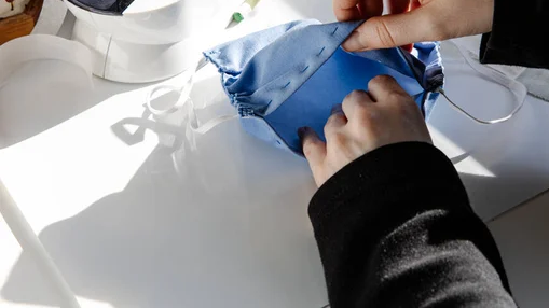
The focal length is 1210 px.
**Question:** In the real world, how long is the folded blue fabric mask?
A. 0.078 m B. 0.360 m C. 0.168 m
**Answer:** C

